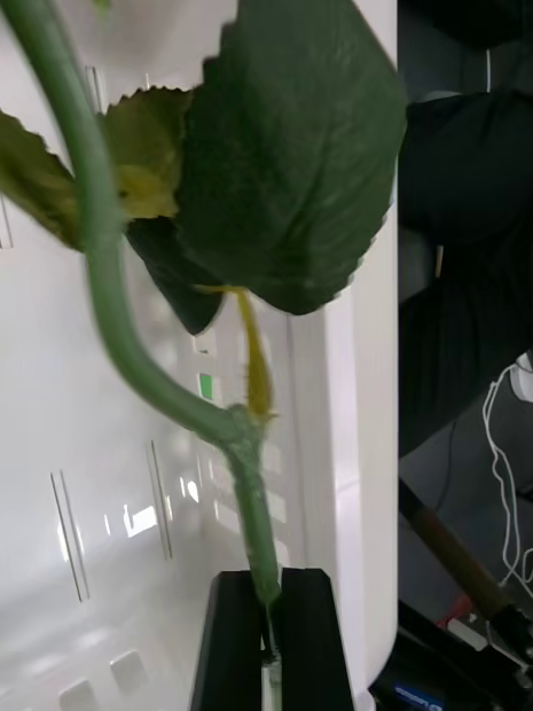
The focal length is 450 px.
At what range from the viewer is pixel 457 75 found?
1.391m

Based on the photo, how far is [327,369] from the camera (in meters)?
0.164

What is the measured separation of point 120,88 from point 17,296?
0.347 ft

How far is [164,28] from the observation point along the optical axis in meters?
0.191

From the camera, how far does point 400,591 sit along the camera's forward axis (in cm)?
173.0

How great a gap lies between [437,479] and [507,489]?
1.974ft

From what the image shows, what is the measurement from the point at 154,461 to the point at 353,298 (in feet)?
0.589

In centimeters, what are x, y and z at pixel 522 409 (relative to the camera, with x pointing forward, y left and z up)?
(209.7, -119.3, -25.4)

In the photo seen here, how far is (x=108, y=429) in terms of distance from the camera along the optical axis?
220 mm

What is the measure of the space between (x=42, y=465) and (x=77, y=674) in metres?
0.114

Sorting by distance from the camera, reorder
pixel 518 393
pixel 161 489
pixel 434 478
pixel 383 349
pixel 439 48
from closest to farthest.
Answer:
pixel 161 489
pixel 383 349
pixel 439 48
pixel 434 478
pixel 518 393

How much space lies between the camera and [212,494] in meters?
0.247

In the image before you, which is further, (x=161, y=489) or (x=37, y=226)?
(x=161, y=489)

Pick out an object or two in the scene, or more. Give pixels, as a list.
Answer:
- green flower stem (108, 289)

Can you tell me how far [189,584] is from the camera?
258 mm

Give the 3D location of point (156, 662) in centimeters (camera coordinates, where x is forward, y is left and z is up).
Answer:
(23.1, 5.7, -16.0)

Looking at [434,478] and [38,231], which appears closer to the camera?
[38,231]

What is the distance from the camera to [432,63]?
1.320 metres
